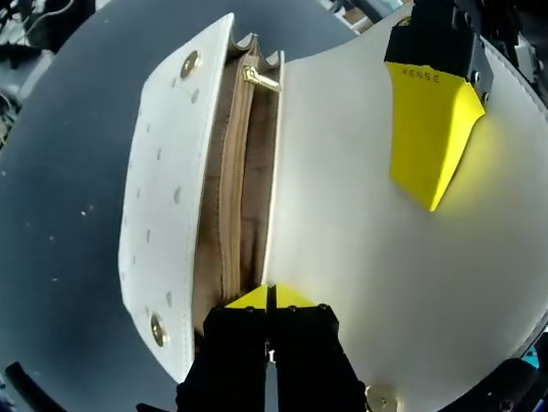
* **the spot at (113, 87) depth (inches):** 6
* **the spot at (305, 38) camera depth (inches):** 12
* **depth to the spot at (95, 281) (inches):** 5
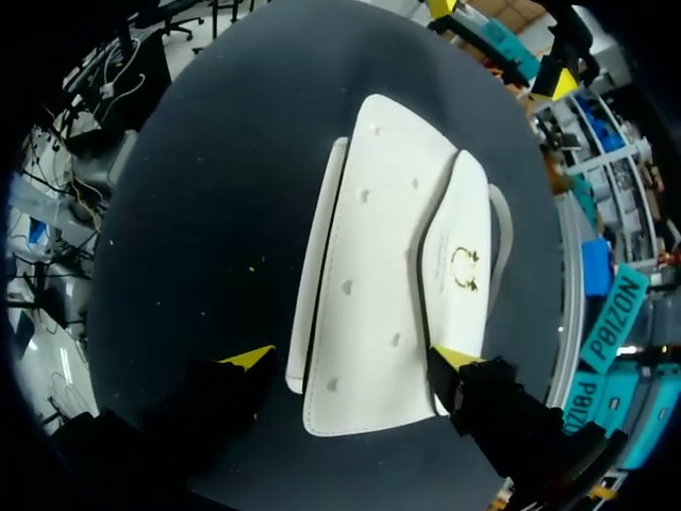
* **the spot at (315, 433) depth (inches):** 3
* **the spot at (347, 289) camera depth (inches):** 4
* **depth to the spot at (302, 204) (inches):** 6
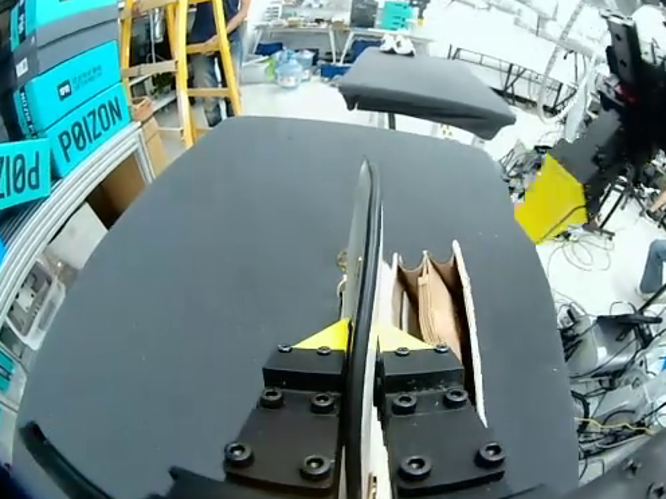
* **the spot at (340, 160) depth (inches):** 21
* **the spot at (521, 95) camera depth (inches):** 140
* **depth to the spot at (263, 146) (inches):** 22
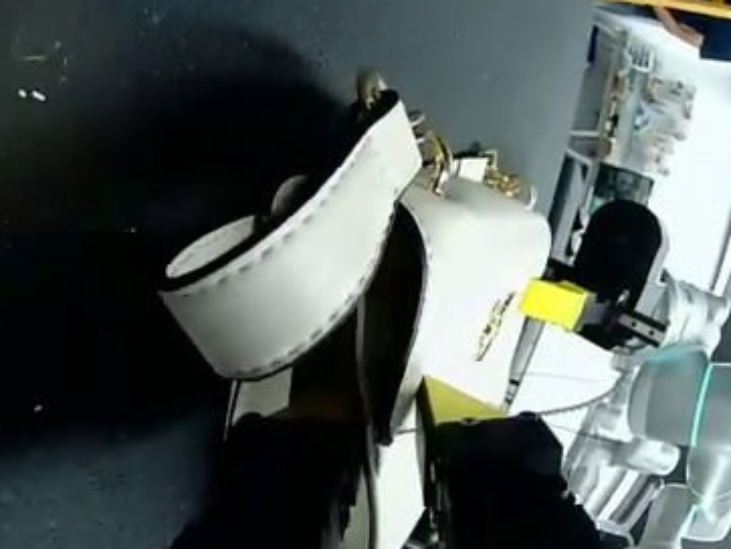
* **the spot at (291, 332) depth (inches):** 3
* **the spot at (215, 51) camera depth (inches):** 3
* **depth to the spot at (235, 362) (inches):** 3
